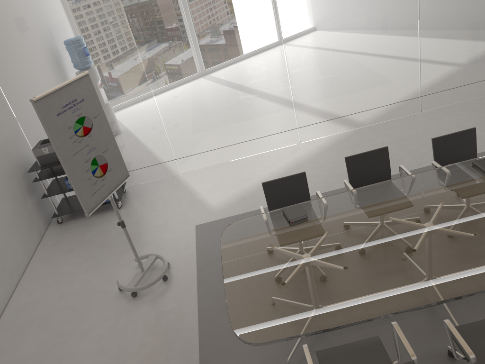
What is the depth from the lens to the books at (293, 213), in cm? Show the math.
Edge pixels: (284, 217), (305, 211)
Real span across the view ≈ 18.0 cm
Span in the image = √((305 − 284)² + (217 − 211)²) = 22 px
Focal length ≈ 420 px
Depth = focal length × real span / span in the image = 420 × 18.0 / 22 = 343.6 cm
